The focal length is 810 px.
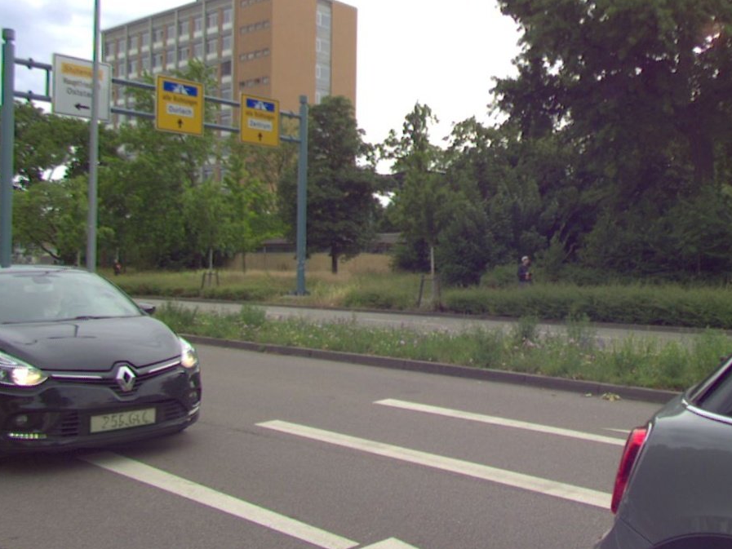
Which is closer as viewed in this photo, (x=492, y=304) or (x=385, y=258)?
(x=492, y=304)

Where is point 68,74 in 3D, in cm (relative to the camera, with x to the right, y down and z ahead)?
(-871, -581, 2559)

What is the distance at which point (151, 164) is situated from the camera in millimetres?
58141

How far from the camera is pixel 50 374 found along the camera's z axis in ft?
20.0

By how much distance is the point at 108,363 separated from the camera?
6.39 m

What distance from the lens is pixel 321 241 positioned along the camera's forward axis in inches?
1890

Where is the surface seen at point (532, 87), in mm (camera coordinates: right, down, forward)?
(6292, -6833, 29953)

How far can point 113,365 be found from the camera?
6449 millimetres

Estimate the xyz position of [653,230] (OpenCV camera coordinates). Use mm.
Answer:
(9741, -1450, 26579)

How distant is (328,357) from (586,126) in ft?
60.8

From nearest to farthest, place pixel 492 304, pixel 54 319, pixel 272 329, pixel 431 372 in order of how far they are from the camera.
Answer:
pixel 54 319 → pixel 431 372 → pixel 272 329 → pixel 492 304

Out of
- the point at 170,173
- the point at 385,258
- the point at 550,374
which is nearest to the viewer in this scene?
the point at 550,374

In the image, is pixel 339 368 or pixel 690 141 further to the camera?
pixel 690 141

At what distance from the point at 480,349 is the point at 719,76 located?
19.3 metres

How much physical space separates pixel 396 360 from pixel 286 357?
2239mm

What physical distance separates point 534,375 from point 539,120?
23211 millimetres

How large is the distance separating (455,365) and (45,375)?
17.1 ft

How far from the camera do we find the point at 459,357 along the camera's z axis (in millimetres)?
10722

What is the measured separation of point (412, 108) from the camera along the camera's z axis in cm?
5141

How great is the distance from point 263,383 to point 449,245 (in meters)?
27.9

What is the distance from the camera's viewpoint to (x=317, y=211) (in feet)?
159

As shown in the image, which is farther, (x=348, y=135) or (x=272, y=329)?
(x=348, y=135)

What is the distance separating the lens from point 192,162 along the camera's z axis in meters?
61.4
